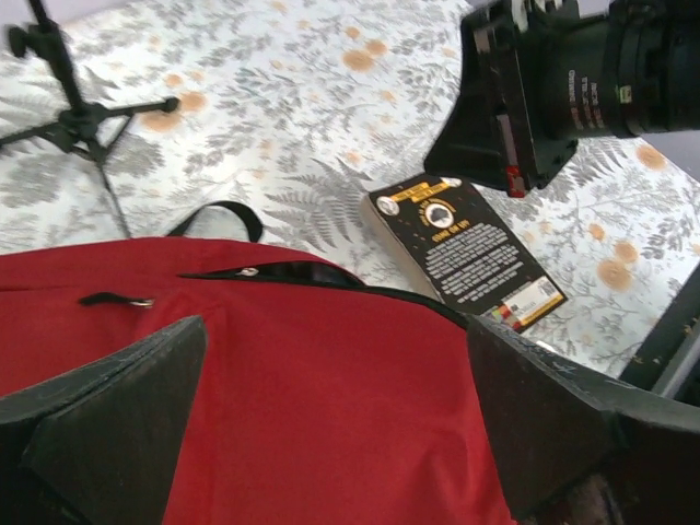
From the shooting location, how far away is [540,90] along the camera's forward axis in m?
0.237

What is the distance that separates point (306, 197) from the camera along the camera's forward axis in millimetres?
496

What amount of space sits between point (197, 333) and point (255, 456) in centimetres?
18.8

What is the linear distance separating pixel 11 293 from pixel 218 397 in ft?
0.550

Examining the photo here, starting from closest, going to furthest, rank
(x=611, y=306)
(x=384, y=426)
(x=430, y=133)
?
(x=384, y=426)
(x=611, y=306)
(x=430, y=133)

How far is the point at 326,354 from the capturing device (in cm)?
31.4

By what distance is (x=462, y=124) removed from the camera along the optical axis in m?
0.293

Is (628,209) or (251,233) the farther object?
(628,209)

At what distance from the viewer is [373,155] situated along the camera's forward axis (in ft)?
1.778

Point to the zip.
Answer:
(291, 273)

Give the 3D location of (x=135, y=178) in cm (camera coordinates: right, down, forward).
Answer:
(-21.6, -8.4, 46.6)

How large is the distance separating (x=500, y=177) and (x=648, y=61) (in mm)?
102

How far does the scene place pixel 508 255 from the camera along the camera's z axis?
1.610 feet

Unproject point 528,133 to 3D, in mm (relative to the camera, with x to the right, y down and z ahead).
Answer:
(91, -66, 243)

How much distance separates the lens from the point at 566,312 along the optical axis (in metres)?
0.495

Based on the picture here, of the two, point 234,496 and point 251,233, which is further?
point 251,233

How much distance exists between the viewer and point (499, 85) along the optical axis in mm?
242

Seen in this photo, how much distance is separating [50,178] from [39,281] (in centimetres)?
15.9
